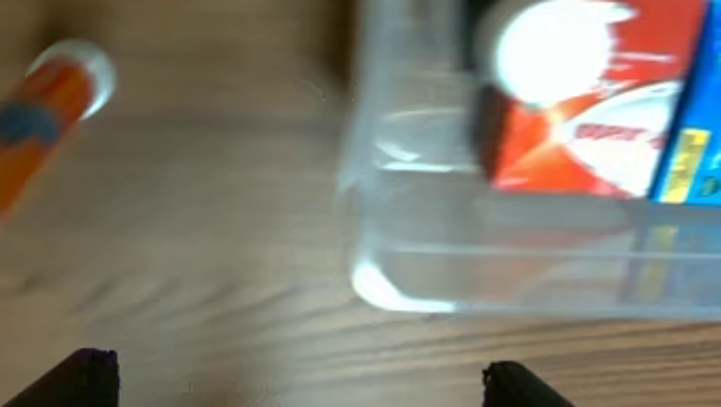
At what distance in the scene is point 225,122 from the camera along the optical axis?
1.000ft

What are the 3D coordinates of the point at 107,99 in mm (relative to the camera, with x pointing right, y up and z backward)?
(-113, 46, -294)

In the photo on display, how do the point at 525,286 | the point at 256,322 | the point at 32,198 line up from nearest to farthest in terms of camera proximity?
the point at 525,286, the point at 32,198, the point at 256,322

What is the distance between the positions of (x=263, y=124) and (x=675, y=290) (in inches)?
7.04

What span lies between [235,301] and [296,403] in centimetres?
7.6

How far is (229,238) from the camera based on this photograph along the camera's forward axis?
0.333 metres

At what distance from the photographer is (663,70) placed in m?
0.279

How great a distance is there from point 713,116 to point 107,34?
0.836ft

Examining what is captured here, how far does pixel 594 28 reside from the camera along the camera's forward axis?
18.4cm

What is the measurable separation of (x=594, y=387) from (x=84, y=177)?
0.296m

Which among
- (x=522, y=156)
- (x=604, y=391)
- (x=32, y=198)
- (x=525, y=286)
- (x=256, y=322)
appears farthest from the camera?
(x=604, y=391)

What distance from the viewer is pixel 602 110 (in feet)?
0.930

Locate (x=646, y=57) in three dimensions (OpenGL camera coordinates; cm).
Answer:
(11.2, 5.8, -27.5)

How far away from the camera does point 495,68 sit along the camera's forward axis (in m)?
0.187

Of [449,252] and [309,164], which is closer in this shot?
[449,252]

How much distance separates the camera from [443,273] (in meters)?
0.257

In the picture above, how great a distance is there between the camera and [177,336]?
0.356 meters

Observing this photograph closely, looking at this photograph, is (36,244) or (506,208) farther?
(36,244)

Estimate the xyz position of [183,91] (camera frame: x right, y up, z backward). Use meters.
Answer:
(-0.079, 0.050, -0.296)

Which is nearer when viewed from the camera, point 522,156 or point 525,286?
point 525,286

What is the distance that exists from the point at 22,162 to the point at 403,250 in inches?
5.44

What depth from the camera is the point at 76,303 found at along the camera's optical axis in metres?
0.341

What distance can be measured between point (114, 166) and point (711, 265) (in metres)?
0.255
